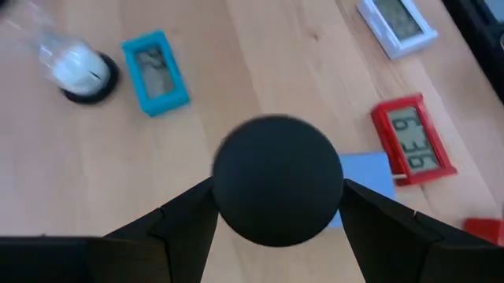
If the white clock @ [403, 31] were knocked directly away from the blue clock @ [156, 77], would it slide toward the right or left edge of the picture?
right
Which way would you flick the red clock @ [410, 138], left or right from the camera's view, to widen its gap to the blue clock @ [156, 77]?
right
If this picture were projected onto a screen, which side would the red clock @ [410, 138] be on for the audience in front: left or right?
right
